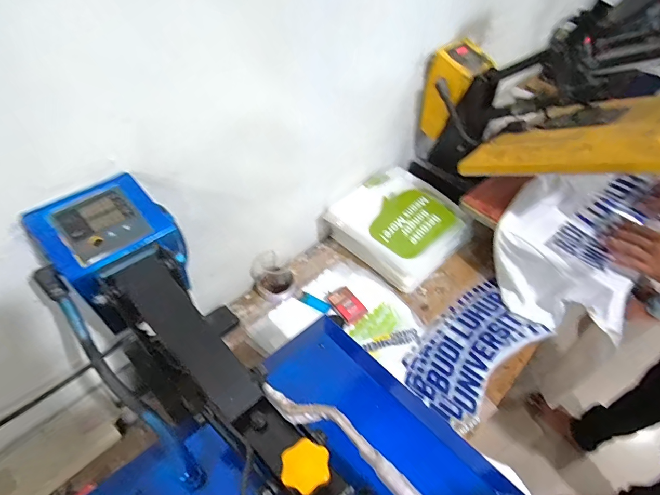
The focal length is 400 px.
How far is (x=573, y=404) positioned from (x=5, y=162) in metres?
1.937

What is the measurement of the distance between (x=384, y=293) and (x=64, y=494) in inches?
25.63

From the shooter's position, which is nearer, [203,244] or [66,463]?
[66,463]

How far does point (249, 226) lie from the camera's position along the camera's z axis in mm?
840

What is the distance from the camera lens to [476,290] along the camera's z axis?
2.968ft

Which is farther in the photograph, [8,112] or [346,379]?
[8,112]

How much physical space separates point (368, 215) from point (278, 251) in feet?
0.731

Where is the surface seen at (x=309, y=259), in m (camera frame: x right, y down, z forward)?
(-0.044, 0.031, 0.959)

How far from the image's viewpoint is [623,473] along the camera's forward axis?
129.6cm

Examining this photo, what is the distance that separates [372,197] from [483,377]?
0.486 meters

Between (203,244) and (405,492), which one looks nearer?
(405,492)

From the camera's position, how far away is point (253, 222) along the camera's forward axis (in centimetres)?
83.8

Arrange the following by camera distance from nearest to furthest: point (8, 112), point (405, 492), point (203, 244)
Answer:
point (405, 492) < point (8, 112) < point (203, 244)

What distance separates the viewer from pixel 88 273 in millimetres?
481

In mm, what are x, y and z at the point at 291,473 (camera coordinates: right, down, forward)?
(-34, 211, 365)

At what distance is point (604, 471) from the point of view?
1.338m

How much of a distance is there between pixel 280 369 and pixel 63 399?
0.408 meters

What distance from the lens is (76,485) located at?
62.9cm

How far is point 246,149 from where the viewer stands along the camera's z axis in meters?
0.764

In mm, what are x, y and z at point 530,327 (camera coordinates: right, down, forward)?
(438, 175, 825)

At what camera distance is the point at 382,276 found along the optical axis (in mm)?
927

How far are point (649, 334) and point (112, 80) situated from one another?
88.82 inches

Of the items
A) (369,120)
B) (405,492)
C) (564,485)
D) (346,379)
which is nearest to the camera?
(405,492)
